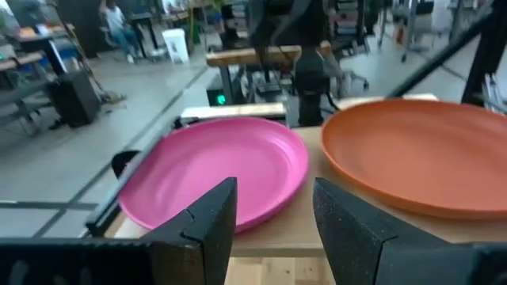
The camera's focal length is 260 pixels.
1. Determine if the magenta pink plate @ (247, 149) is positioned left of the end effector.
yes
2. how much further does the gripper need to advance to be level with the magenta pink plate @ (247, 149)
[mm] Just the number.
197
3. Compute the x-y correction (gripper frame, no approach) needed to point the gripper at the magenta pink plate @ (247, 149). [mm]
20 to the left, 57 down
